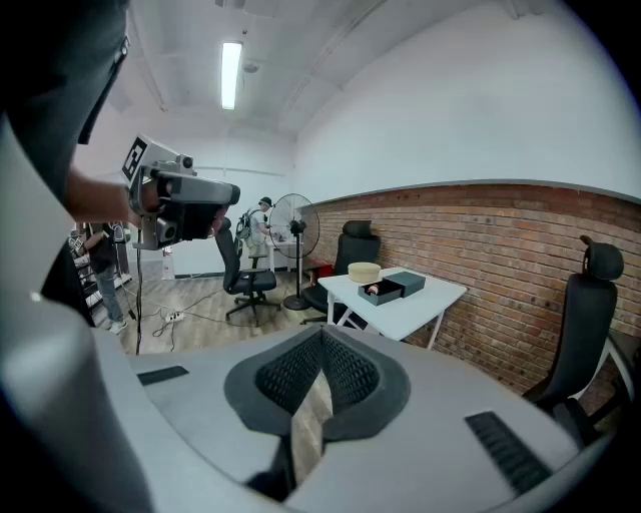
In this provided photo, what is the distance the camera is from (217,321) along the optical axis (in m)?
1.472

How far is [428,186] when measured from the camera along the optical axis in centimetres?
100.6

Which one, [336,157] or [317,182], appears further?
[317,182]

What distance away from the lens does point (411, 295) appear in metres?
0.732

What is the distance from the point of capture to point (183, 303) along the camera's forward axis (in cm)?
166.6

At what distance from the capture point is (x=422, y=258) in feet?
3.637

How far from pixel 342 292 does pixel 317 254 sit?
6.333 feet

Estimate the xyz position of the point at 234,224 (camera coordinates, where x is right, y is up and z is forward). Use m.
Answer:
(-1.793, 0.601, 2.835)

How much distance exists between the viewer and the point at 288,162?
3133mm

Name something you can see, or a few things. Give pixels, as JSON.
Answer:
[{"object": "box", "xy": [383, 292]}]

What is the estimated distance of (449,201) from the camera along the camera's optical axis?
0.883m

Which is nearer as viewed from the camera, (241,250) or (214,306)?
(214,306)

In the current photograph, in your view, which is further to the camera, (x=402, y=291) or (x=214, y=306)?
(x=214, y=306)

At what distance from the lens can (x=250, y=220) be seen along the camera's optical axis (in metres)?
2.204

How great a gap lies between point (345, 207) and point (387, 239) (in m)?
0.806

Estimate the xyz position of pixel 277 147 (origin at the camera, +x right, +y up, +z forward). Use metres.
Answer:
(-0.996, 2.406, 2.939)

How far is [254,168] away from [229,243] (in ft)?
7.216

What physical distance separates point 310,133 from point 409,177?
2362mm
